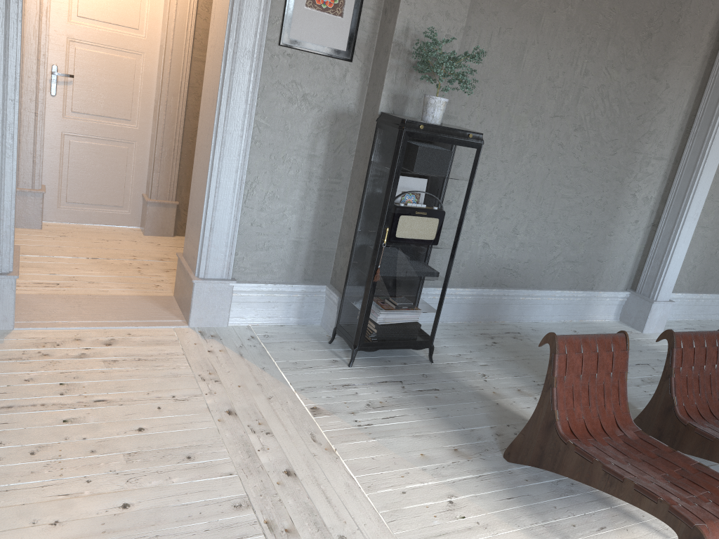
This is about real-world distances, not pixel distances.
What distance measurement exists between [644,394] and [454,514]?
220 cm

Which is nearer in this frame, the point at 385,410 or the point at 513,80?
the point at 385,410

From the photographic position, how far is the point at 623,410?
9.93 feet

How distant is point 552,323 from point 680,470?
2.65m

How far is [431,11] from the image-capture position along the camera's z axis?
3.60 meters

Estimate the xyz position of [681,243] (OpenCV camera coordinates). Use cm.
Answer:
(254, -22, 535)

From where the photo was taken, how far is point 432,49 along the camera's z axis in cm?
337

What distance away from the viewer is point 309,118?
369cm

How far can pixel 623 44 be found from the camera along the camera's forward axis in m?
4.63

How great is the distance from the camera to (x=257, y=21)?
131 inches

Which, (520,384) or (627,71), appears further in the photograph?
(627,71)

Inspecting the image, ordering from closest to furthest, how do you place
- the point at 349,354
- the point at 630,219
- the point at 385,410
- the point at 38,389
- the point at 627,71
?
the point at 38,389, the point at 385,410, the point at 349,354, the point at 627,71, the point at 630,219

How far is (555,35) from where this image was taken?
4.31 meters

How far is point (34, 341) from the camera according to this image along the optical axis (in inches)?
126

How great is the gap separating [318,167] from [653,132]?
2.95 meters

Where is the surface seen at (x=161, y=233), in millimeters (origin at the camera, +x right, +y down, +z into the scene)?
(-1909, -307, 5287)

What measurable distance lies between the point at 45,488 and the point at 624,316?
4.85 meters

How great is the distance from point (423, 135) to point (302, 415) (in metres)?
1.60

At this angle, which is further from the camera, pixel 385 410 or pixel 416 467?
pixel 385 410

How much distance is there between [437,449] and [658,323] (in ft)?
11.1

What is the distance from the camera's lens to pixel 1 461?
7.66 ft

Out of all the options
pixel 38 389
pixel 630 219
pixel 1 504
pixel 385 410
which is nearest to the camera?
pixel 1 504

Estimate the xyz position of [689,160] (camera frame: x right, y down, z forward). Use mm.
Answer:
(2545, -916, 5215)
